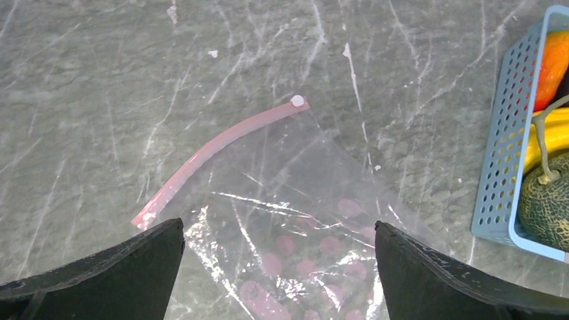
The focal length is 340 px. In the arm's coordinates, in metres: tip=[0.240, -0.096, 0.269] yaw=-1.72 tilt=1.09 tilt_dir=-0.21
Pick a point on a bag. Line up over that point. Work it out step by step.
Bag: at (305, 256)
Spot straight below the gripper: (261, 244)
Offset right in the picture ≈ 0.054 m
Offset up in the picture ≈ -0.013 m
Picture right, in the arm's axes = (cos(yaw), sin(yaw)) = (cos(-1.72), sin(-1.72)) = (-0.149, -0.989)
Picture up, in the arm's axes = (-sin(yaw), cos(yaw)) = (0.989, -0.149)
Move = offset right × picture right + offset up × picture up = 0.054 × (-0.149, -0.989) + (-0.013) × (0.989, -0.149) = (-0.021, -0.051) m
New position = tip + move = (0.240, -0.096) + (-0.021, -0.051) = (0.219, -0.147) m
Length of the move = √((-0.021)² + (-0.051)²) = 0.055 m
Lined up to begin with (within 0.02 m)? 0.055 ≥ 0.02, so no
